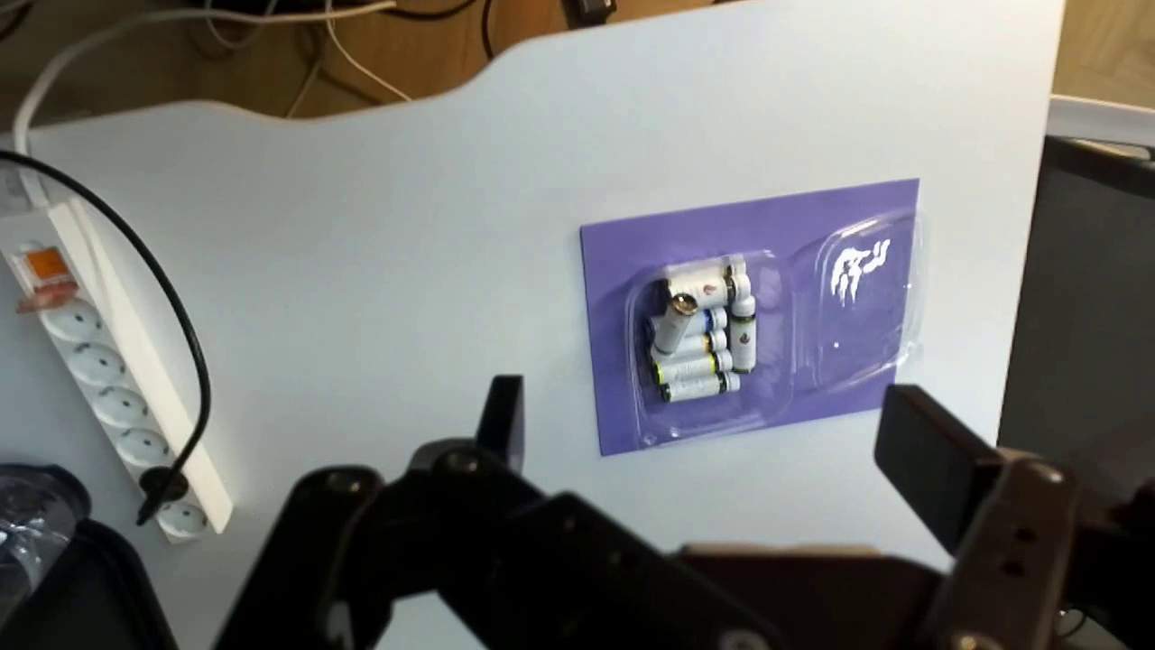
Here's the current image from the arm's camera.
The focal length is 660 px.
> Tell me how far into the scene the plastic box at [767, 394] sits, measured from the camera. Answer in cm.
69.7 centimetres
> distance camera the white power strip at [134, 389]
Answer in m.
0.555 metres
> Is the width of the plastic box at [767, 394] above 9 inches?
yes
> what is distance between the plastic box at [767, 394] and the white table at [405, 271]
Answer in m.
0.388 metres
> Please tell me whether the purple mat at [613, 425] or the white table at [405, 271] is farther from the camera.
the purple mat
